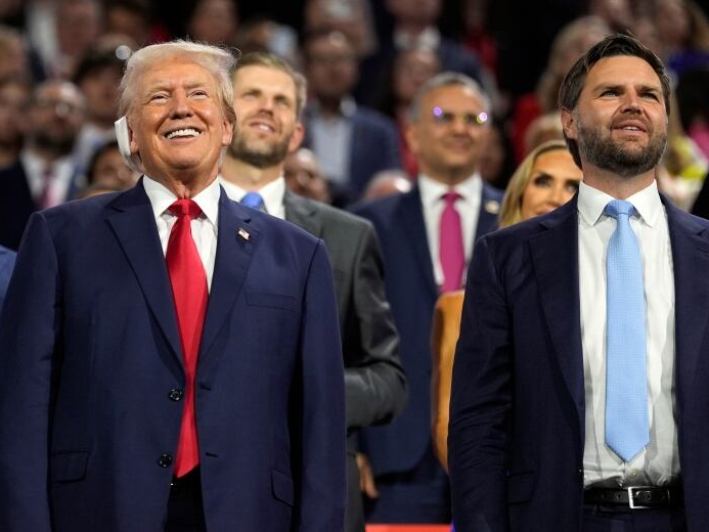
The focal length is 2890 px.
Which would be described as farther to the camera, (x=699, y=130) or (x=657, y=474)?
(x=699, y=130)

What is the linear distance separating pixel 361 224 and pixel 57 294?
2786mm

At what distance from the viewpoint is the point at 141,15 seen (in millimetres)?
20333

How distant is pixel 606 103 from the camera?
7842 millimetres

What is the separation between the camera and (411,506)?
11.1m

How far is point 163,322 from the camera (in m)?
6.95

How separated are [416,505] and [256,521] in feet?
13.7

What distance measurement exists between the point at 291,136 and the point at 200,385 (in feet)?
11.6

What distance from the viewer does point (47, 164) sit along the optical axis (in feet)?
53.1

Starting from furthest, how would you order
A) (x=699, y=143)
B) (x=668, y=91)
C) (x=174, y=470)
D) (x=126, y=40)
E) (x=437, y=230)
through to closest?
(x=126, y=40)
(x=699, y=143)
(x=437, y=230)
(x=668, y=91)
(x=174, y=470)

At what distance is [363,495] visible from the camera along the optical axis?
437 inches

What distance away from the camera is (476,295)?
7.62 metres

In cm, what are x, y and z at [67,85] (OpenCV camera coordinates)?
(-165, -104, 1661)

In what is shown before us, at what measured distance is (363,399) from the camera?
8.94 m

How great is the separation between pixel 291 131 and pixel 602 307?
10.1 feet

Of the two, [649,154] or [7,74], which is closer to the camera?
[649,154]

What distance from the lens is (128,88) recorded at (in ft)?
25.2

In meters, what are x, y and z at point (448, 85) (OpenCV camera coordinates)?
(0.43, -0.83, 13.29)

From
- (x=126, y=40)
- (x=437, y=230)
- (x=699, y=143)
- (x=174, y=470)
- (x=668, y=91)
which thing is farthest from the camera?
(x=126, y=40)

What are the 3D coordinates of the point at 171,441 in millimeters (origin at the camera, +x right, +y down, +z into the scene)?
(-433, 415, 6833)

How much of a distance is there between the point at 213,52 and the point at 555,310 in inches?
46.0

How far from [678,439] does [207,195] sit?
54.3 inches
